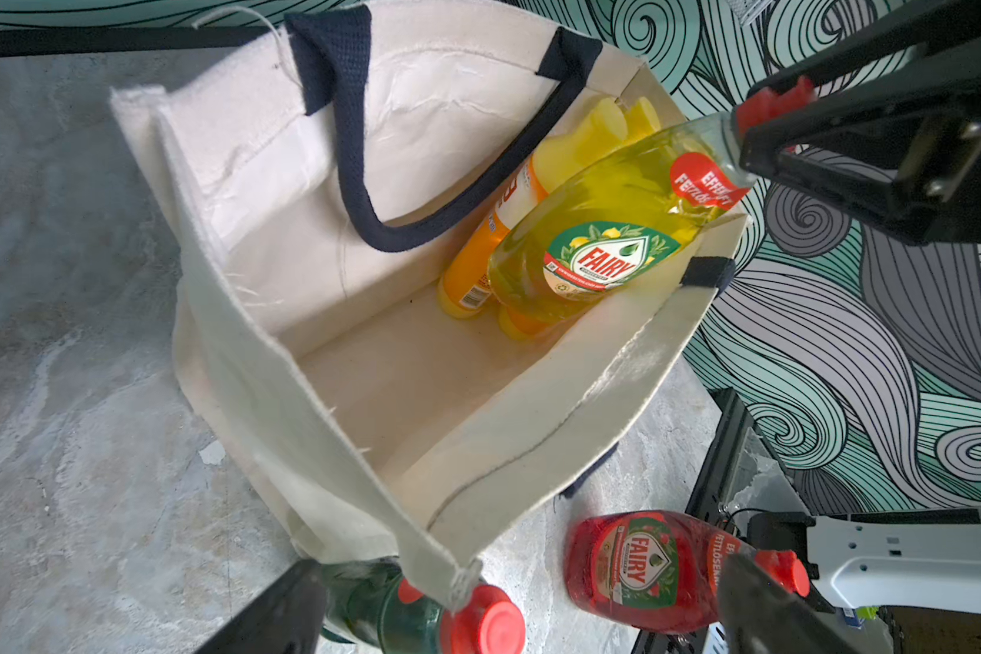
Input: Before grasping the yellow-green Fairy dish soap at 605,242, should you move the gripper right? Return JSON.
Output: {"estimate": true}
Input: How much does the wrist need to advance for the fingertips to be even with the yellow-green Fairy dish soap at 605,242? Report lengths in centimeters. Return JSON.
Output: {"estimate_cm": 16.9}
